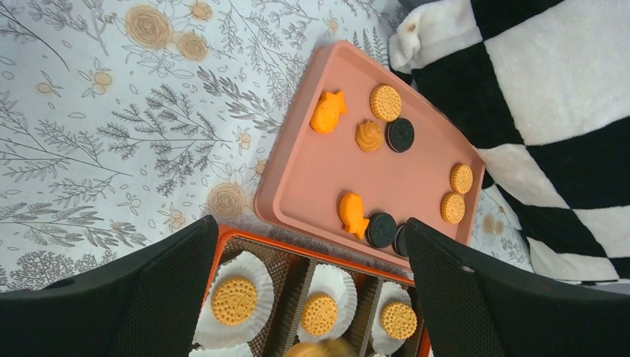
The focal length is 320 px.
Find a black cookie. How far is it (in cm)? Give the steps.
Location: (399, 130)
Opposite edges: (399, 117), (399, 152)
Span in the image = 152 - 117 = 35 px
Actual span ≈ 4.6 cm
Distance from the camera = focal length * actual span / span in the image = 320 * 4.6 / 35 = 42.1 cm
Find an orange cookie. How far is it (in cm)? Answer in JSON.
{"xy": [235, 297], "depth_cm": 32.6}
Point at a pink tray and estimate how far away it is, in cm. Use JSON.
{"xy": [320, 166], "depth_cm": 38.2}
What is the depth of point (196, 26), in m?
0.321
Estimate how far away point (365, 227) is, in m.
0.404
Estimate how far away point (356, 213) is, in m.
0.385
